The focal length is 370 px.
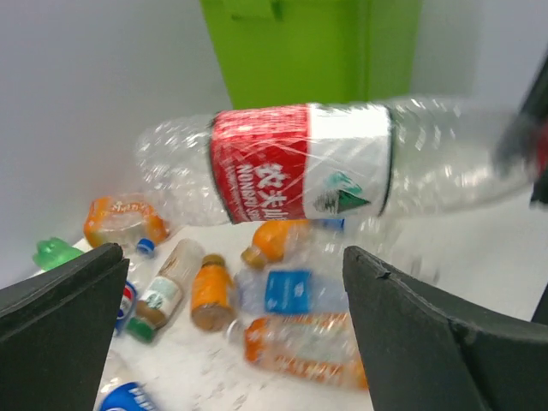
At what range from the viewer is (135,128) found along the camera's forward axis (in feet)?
2.42

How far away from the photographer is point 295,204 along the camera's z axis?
18.2 cm

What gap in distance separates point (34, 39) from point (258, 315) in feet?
1.78

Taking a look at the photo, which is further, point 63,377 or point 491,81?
point 491,81

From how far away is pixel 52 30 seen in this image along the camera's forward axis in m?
0.56

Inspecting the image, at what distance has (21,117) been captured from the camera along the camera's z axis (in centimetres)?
56.8

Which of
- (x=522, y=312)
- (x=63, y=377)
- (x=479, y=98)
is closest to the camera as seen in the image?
(x=63, y=377)

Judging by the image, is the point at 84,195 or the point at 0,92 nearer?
the point at 0,92

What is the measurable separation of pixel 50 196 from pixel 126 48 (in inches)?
12.07

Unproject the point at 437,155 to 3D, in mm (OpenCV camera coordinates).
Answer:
(70, -22, 166)

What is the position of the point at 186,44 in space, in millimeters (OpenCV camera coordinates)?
(-183, -336, 760)

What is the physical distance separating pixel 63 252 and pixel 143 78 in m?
0.36

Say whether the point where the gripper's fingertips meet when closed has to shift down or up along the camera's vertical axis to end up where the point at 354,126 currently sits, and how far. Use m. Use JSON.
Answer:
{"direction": "up", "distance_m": 0.054}

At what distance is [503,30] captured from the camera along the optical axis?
0.66m

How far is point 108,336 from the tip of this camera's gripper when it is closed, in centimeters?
5.5

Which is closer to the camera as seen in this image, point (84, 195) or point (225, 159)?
point (225, 159)

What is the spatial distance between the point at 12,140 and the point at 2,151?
2.4 centimetres

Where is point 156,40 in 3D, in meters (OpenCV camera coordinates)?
(-0.229, -0.320, 0.704)

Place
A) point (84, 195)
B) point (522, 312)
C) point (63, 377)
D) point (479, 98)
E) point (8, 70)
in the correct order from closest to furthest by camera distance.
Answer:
point (63, 377) → point (522, 312) → point (8, 70) → point (84, 195) → point (479, 98)

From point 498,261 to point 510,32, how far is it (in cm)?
39.7

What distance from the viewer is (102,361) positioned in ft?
0.40

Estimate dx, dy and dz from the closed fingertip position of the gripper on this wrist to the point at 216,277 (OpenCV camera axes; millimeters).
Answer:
(-68, 87, 388)

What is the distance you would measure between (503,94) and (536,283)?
1.252 feet

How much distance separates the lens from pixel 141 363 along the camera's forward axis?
0.51 m

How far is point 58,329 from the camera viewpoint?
0.09 metres

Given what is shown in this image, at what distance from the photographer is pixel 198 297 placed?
0.51 m

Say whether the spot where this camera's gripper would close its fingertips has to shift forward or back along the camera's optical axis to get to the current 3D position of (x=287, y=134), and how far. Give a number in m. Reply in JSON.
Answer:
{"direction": "forward", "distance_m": 0.022}
